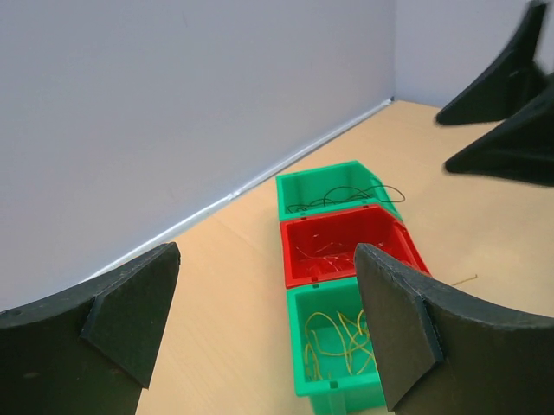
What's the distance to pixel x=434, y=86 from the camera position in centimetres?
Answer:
83.2
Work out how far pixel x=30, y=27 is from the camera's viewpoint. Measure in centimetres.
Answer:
41.3
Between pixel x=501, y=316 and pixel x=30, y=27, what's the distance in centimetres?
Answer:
55.2
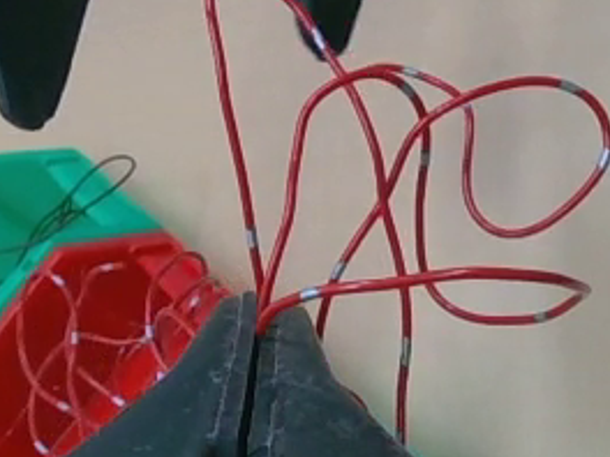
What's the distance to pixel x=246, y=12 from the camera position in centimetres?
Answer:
59.8
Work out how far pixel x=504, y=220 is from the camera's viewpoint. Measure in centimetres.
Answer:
41.7
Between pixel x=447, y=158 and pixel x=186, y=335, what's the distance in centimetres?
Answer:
16.1
